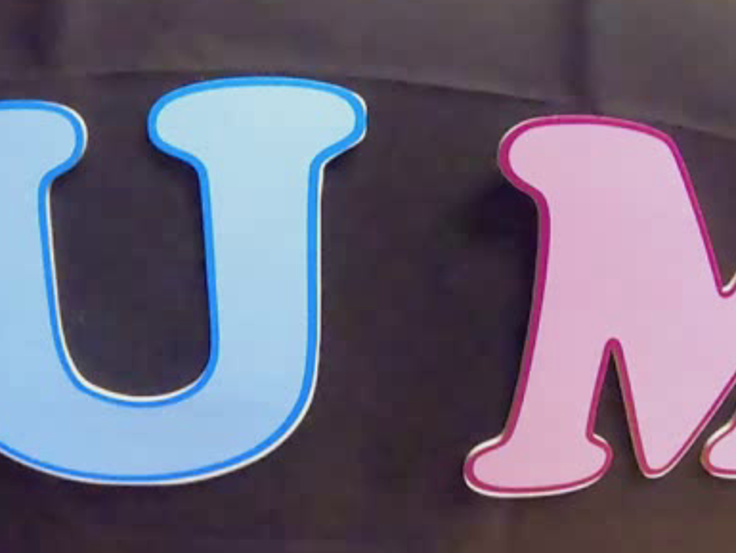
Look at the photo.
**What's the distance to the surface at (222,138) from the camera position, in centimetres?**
About 36.2 cm from the camera.

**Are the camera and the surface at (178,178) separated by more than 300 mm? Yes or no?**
Yes

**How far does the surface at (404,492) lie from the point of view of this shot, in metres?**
Around 0.444 m.

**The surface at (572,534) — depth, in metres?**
0.471 m.

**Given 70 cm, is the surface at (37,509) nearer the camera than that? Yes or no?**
Yes

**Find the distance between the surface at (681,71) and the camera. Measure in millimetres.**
383 mm from the camera.

